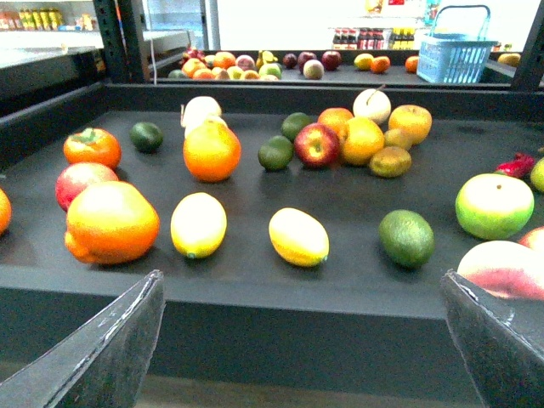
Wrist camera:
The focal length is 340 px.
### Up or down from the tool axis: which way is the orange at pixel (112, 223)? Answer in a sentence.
You'd move down.

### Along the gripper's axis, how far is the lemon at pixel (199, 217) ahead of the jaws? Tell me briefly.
Looks like 25.6 centimeters.

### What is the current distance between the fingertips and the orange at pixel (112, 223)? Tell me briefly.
Something like 30.8 centimeters.

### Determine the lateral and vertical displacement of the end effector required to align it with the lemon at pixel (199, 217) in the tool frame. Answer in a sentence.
You'd move 9.2 centimeters left and 13.5 centimeters down.

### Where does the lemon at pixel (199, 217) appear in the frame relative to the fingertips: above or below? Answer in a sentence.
In the frame, the lemon at pixel (199, 217) is above the fingertips.

